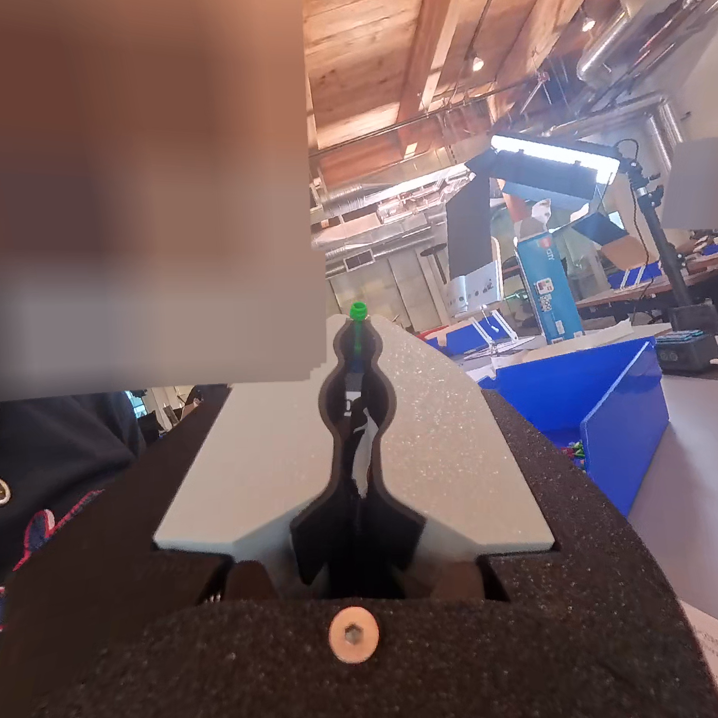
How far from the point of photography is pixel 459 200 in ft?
4.861

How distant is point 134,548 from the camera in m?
0.064

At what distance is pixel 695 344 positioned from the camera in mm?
599

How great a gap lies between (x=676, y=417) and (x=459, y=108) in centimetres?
507.4

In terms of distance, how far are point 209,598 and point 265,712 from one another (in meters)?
0.019

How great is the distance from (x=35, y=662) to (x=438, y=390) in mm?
78

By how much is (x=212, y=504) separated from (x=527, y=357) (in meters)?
0.910

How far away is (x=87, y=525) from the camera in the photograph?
67 mm

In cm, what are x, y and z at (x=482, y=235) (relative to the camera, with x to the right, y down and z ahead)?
(40.1, -40.6, 133.1)

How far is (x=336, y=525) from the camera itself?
7.8 cm

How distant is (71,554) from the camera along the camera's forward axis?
63mm

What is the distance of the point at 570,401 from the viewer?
568mm

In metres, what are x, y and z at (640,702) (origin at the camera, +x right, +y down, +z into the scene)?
(0.031, 0.037, 0.046)

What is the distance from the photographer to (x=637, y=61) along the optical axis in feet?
13.312

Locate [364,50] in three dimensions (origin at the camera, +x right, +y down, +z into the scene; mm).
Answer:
(51, -2763, 3617)

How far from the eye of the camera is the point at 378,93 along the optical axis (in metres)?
4.299

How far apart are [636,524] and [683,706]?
0.352 m
